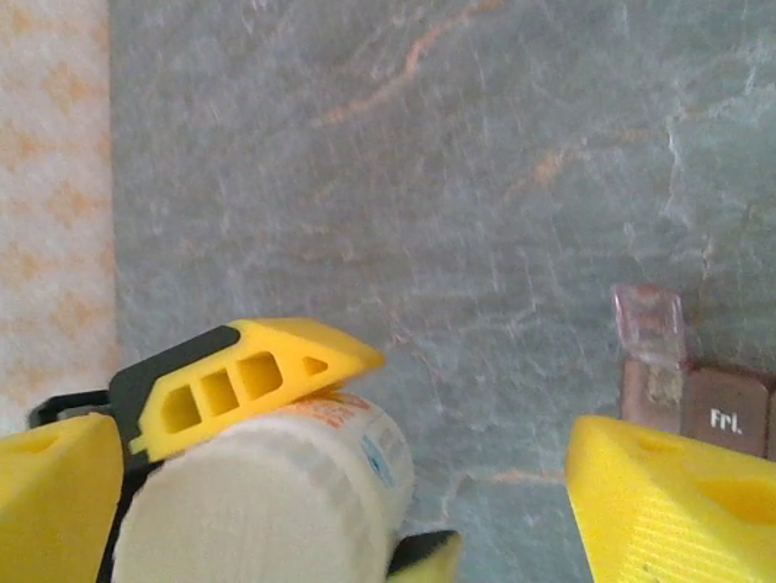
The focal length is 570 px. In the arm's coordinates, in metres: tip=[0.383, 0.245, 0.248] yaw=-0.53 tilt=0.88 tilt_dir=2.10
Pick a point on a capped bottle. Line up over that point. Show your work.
Capped bottle: pixel (262, 510)
Spot straight below the gripper: (344, 442)
Offset right in the image ≈ -0.005 m
Offset up in the image ≈ -0.009 m
Image right, in the arm's axes = (cos(yaw), sin(yaw)) = (cos(-0.53), sin(-0.53)) = (0.863, -0.506)
Image up, in the arm's axes = (-sin(yaw), cos(yaw)) = (0.506, 0.863)
Move = offset right · image right + offset up · image up = -0.005 · (0.863, -0.506) + (-0.009) · (0.506, 0.863) = (-0.009, -0.005) m
Goal = tip + move = (0.383, 0.245) + (-0.009, -0.005) = (0.374, 0.240) m
Distance to move = √((-0.009)² + (-0.005)²) = 0.010 m
Lined up to begin with (within 0.02 m)? 0.010 < 0.02, so yes
